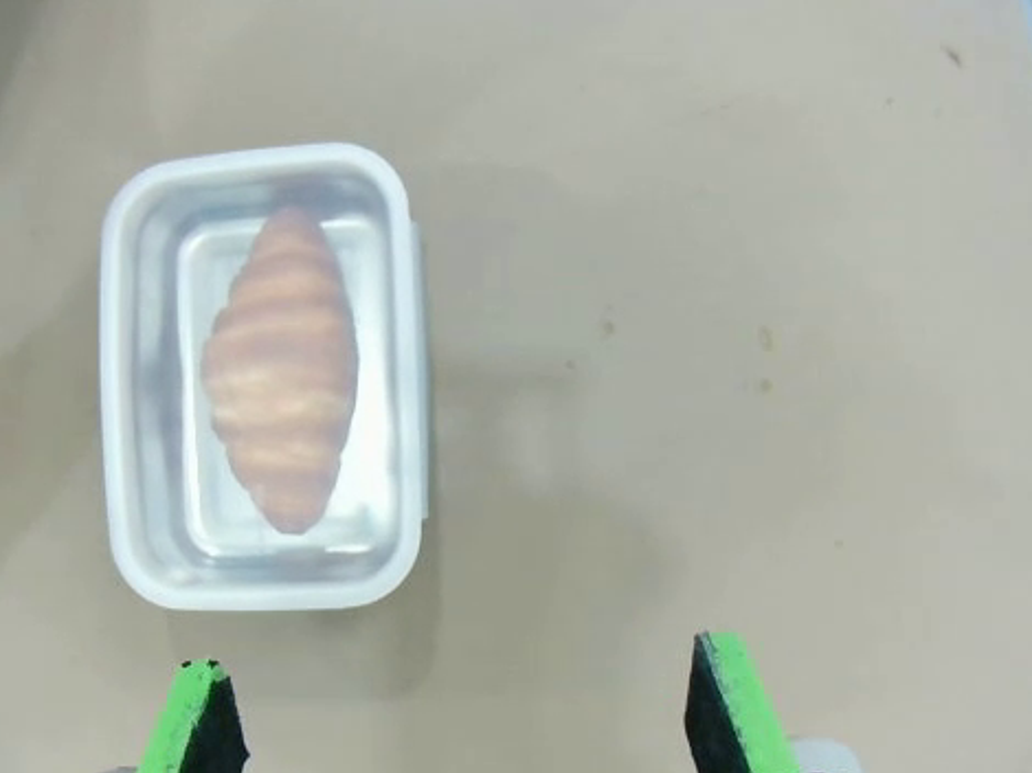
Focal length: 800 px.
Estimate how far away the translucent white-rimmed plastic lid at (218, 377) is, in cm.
37.5
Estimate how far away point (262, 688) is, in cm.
37.9
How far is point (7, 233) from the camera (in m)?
0.363
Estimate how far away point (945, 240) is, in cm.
36.1
